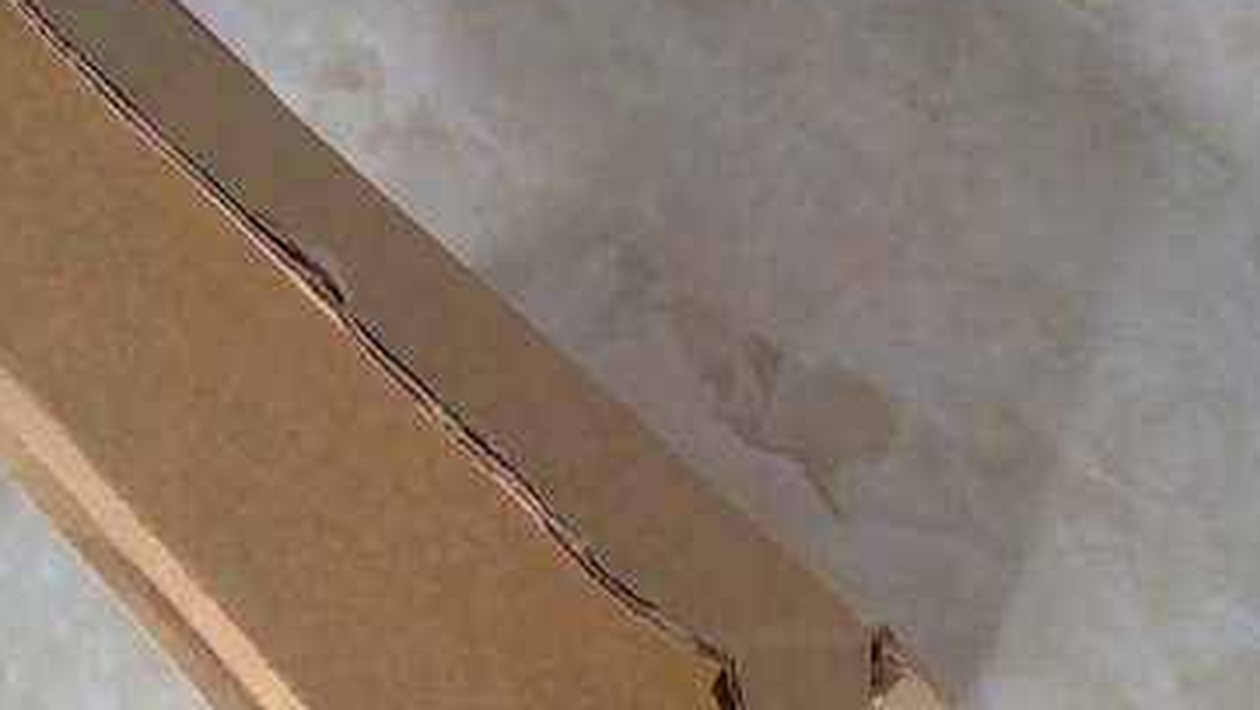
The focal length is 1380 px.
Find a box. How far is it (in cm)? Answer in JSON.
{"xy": [491, 634], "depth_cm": 13.2}
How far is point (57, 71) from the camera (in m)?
0.16
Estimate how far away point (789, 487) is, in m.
0.29
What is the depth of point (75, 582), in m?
0.31
